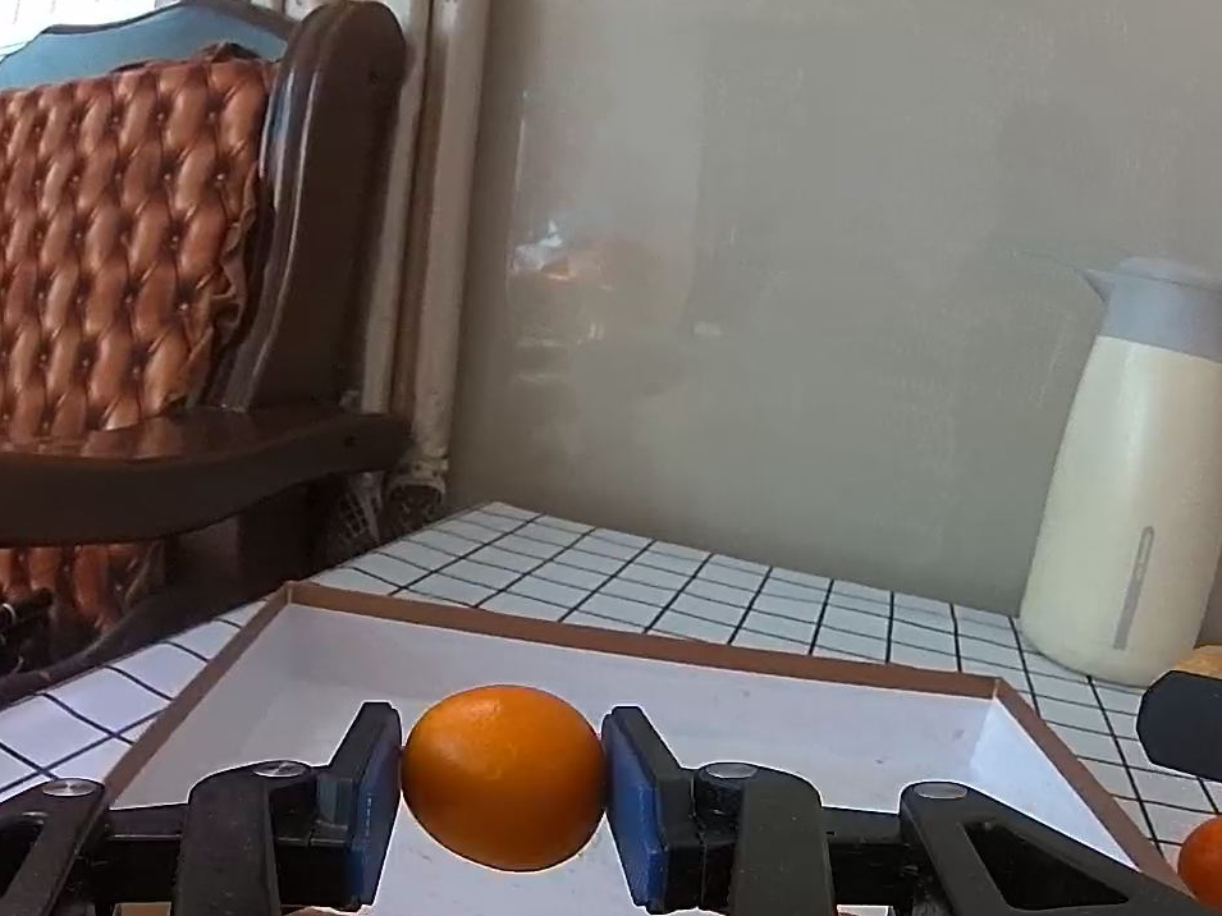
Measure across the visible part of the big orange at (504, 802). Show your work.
Physical size ≈ 2.8 cm
Edges: (504, 685), (504, 869)
Apparent size = 869 - 685 = 184 px
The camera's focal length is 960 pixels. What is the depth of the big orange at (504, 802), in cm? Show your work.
Depth = focal length · physical size / apparent size = 960 · 2.8 / 184 = 14.6 cm
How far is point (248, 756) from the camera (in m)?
0.35
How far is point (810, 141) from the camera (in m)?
0.68
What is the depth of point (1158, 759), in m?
0.15
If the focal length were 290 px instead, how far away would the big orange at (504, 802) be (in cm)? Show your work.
Depth = focal length · physical size / apparent size = 290 · 2.8 / 184 = 4.4 cm
